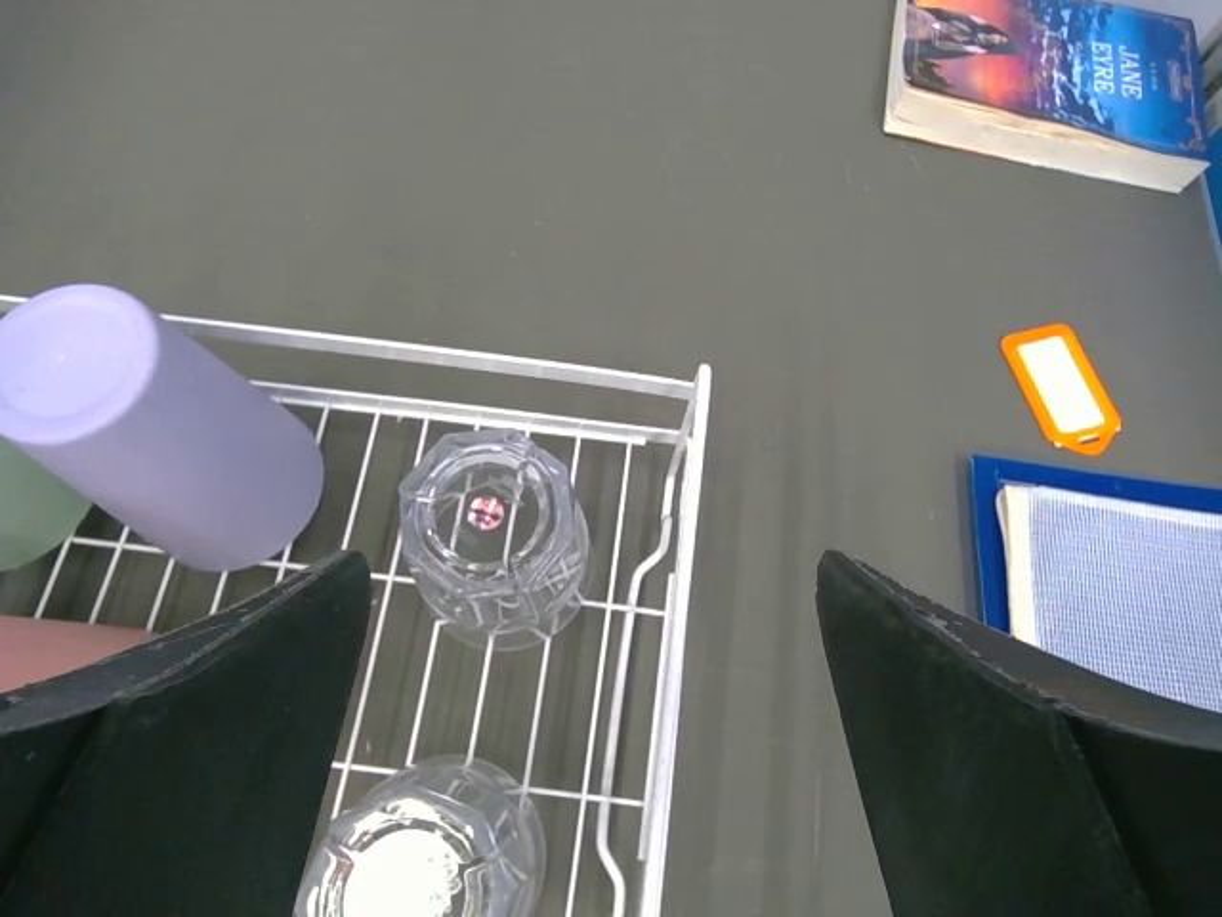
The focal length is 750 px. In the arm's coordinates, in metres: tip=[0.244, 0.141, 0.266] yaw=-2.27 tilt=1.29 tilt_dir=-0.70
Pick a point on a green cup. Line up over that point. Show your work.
Green cup: pixel (44, 511)
Spot straight below the gripper: (588, 705)
Offset right in the image ≈ -0.270 m
Offset up in the image ≈ 0.085 m
Image right, in the arm's axes = (cos(yaw), sin(yaw)) = (cos(-2.27), sin(-2.27)) = (-0.644, -0.765)
Image up, in the arm's axes = (-sin(yaw), cos(yaw)) = (0.765, -0.644)
Move = offset right * image right + offset up * image up = -0.270 * (-0.644, -0.765) + 0.085 * (0.765, -0.644) = (0.239, 0.152) m
Target = tip + move = (0.244, 0.141) + (0.239, 0.152) = (0.483, 0.293) m
Distance to move = sqrt(0.239^2 + 0.152^2) = 0.283 m
Lined up already (within 0.02 m)? 0.283 >= 0.02, so no
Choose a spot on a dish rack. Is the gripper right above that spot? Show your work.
Dish rack: pixel (575, 711)
Spot straight below the gripper: (588, 705)
Offset right in the image ≈ -0.006 m
Offset up in the image ≈ -0.002 m
Image right, in the arm's axes = (cos(yaw), sin(yaw)) = (cos(-2.27), sin(-2.27)) = (-0.644, -0.765)
Image up, in the arm's axes = (-sin(yaw), cos(yaw)) = (0.765, -0.644)
Move = offset right * image right + offset up * image up = -0.006 * (-0.644, -0.765) + (-0.002) * (0.765, -0.644) = (0.002, 0.006) m
Target = tip + move = (0.244, 0.141) + (0.002, 0.006) = (0.246, 0.147) m
Distance to move = sqrt(0.002^2 + 0.006^2) = 0.006 m
Lined up (within 0.02 m)? 0.006 < 0.02, so yes
